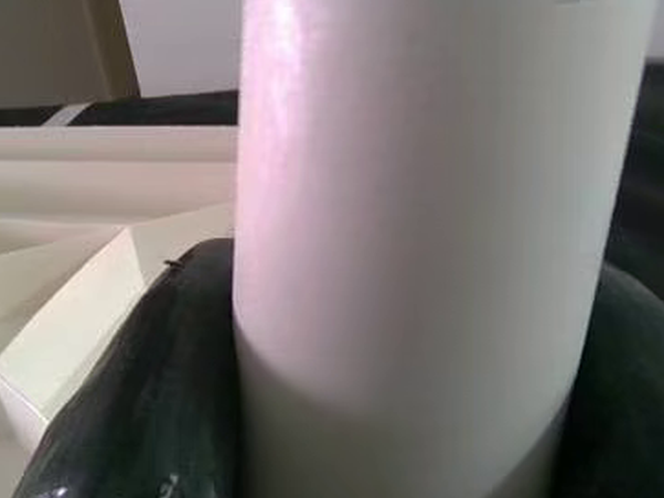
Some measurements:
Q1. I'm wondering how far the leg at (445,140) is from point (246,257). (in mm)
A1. Approximately 22 millimeters

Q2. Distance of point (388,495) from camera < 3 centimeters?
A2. No

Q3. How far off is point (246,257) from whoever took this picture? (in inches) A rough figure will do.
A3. Approximately 3 inches

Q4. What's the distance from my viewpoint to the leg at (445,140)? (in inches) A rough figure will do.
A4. Approximately 2 inches

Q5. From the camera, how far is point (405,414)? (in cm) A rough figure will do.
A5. Approximately 6 centimeters

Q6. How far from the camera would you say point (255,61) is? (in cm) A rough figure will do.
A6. Approximately 6 centimeters

